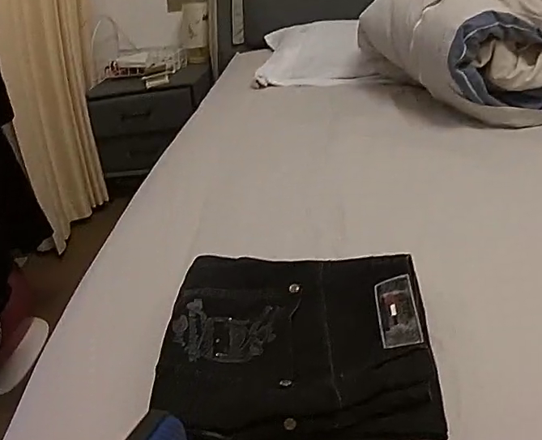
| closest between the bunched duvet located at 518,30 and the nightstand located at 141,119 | bunched duvet |
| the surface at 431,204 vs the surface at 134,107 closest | surface at 431,204 |
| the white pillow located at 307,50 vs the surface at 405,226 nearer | surface at 405,226 |
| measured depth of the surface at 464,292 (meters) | 0.54 |
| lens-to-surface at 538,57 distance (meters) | 1.04 |
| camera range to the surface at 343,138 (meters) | 1.03 |
